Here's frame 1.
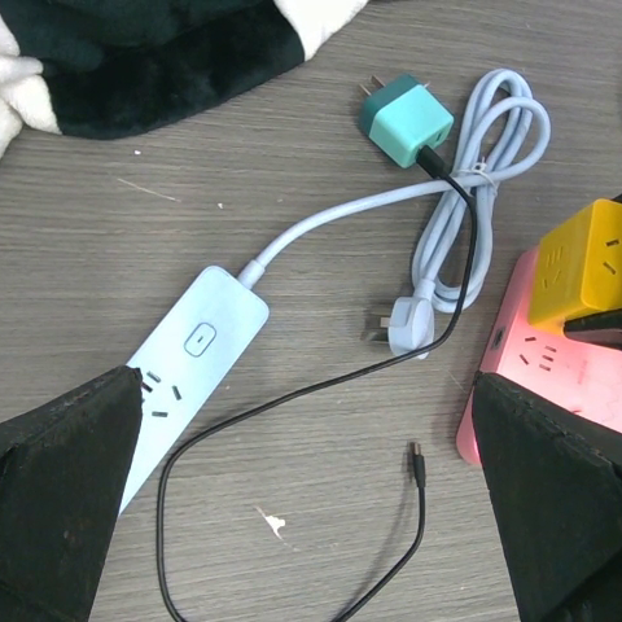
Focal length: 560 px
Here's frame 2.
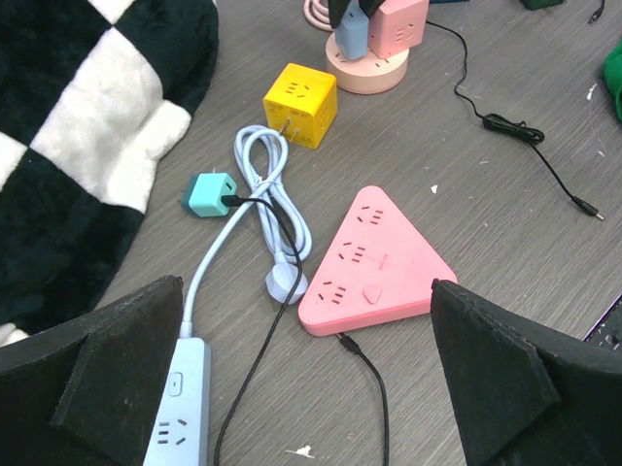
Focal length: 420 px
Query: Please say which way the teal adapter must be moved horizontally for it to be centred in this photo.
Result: Right.
